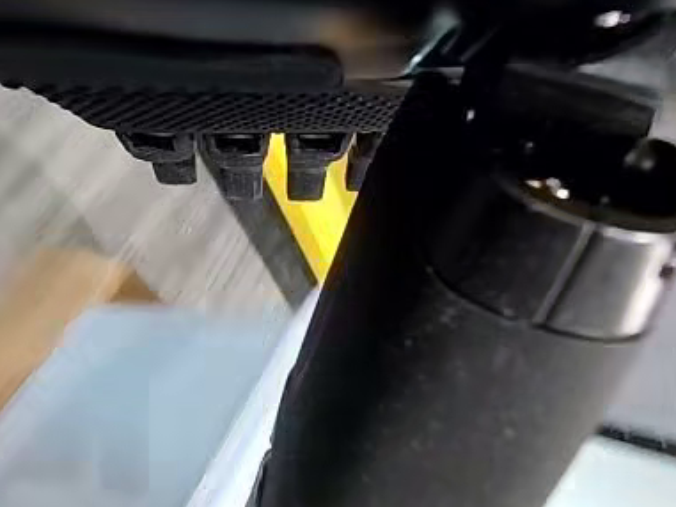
**Question:** For my depth test, please say which of pixel (94, 146) and pixel (192, 137) is the farther object.
**Answer:** pixel (94, 146)

**Question:** What's the z-distance of pixel (534, 442) from the camera? (Unit: millimeters) Leave out the unit.
**Answer:** 63

**Question:** Estimate the camera's range to pixel (213, 84). (Unit: millimeters) Leave out the unit.
**Answer:** 67

**Question:** Depth estimate for pixel (336, 296), please. (Unit: millimeters) Leave out the unit.
**Answer:** 67

**Question:** Pixel (531, 263) is how far from pixel (336, 296)? (Unit: millimeters) Leave out the unit.
**Answer:** 24

**Question:** Checking: how far is pixel (531, 263) from my camera right now? (Unit: millimeters) Leave out the unit.
**Answer:** 53

**Question:** Can you tell how far pixel (462, 323) is from the camera? (Unit: millimeters) Leave out the unit.
**Answer:** 57

**Question:** Distance between pixel (94, 146) and pixel (462, 323) please
(Unit: millimeters) Leave out the unit.
**Answer:** 800

